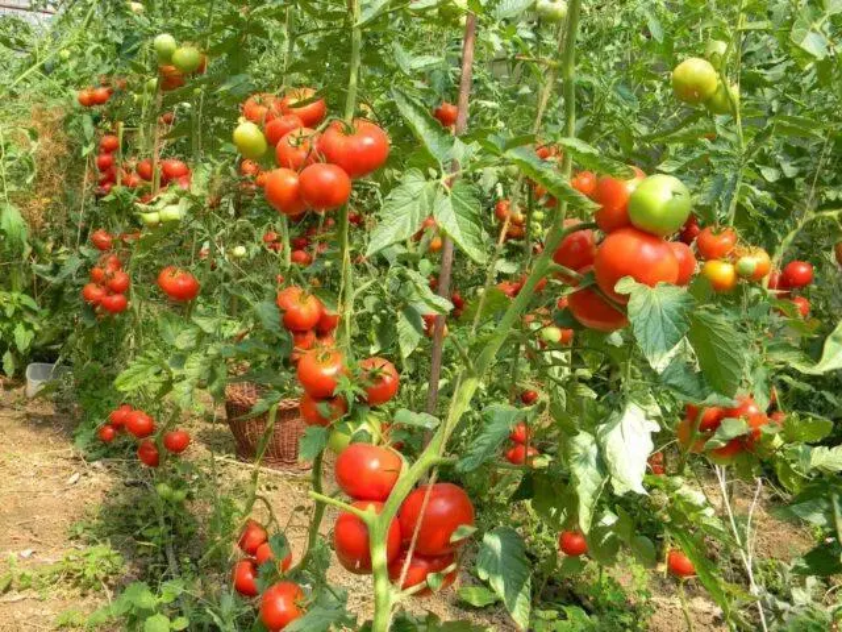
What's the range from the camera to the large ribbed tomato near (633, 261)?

Somewhere near 131.1 cm.

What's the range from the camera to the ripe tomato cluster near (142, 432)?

Somewhere near 280.8 cm.

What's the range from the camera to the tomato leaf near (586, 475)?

Somewhere near 139.4 cm.

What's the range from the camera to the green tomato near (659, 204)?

Somewhere near 130.7 cm.

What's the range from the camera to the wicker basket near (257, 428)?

Somewhere near 355.2 cm.

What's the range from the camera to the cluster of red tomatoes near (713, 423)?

Somewhere near 197.0 cm.

